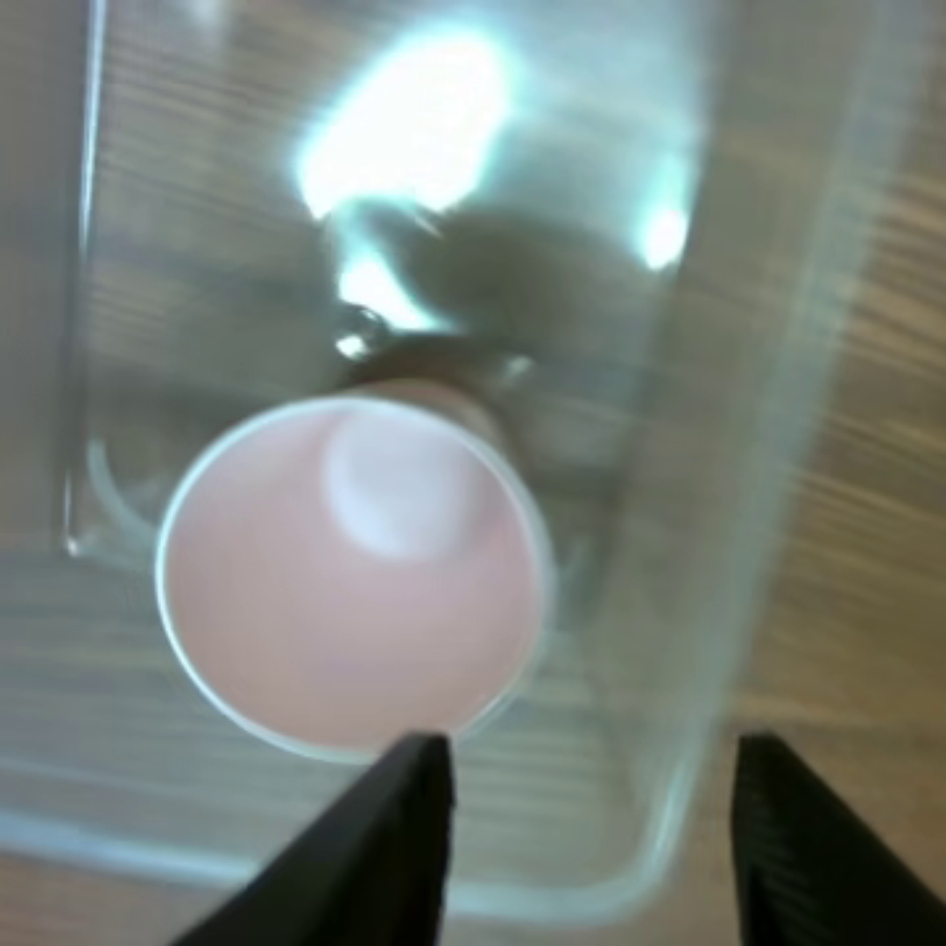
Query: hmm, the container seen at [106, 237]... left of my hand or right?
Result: I'd say left.
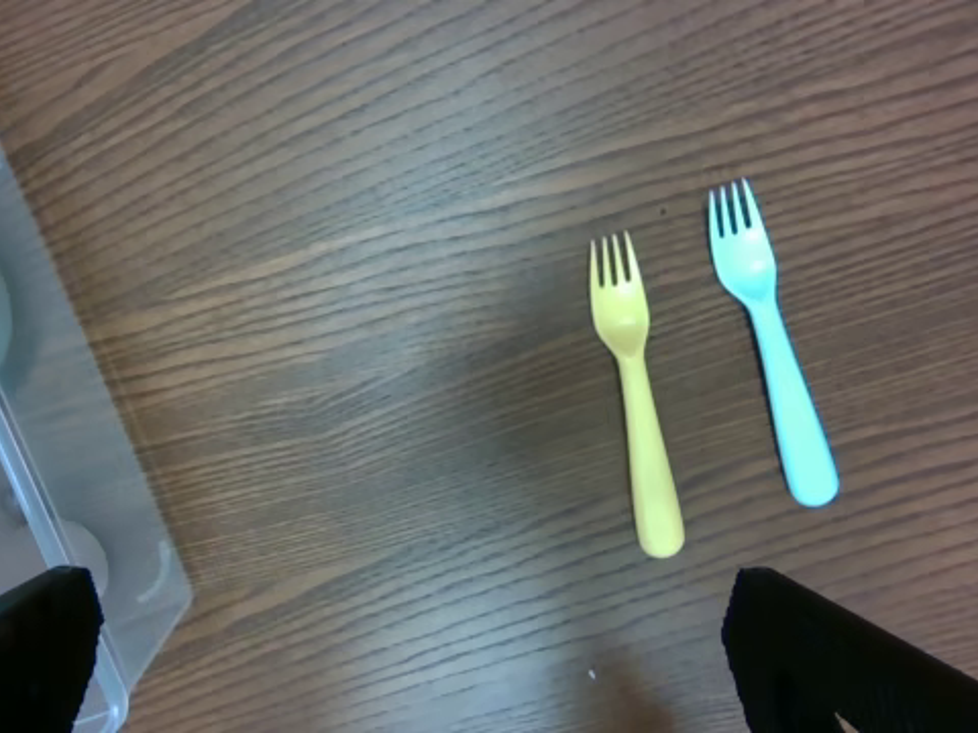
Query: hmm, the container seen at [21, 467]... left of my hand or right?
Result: I'd say left.
